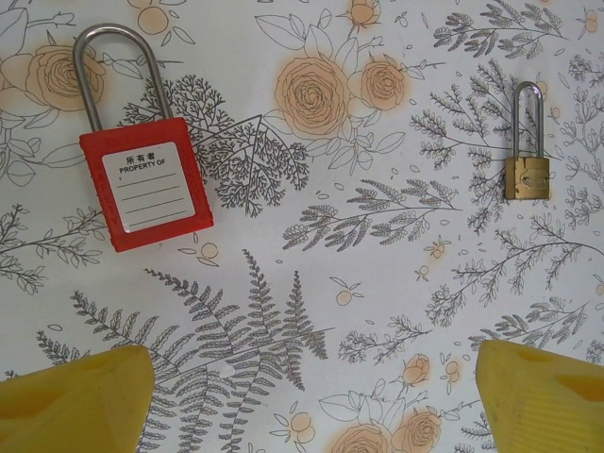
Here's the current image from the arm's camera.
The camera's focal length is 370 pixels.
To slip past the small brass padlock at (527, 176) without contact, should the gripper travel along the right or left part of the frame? Left
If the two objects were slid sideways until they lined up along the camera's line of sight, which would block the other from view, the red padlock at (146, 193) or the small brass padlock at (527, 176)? The red padlock
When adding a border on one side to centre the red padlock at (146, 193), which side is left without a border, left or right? Right
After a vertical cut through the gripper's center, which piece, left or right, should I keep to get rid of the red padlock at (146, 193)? Right
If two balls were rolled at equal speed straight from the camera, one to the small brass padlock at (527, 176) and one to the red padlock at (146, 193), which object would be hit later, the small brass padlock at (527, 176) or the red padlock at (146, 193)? The small brass padlock
